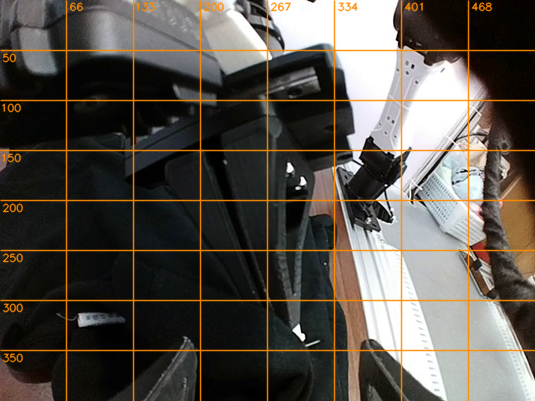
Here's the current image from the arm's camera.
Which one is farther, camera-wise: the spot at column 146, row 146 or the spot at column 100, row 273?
The spot at column 100, row 273, it's more distant.
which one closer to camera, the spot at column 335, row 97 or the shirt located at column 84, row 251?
The spot at column 335, row 97 is closer to the camera.
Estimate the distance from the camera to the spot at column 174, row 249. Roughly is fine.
10 inches.
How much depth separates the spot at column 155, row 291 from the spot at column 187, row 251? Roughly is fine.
The spot at column 187, row 251 is 6 inches farther back.
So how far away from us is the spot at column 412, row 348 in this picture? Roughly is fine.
It's about 12 inches away.
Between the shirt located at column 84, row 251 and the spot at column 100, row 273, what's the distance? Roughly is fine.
About 1 inch, straight-line.
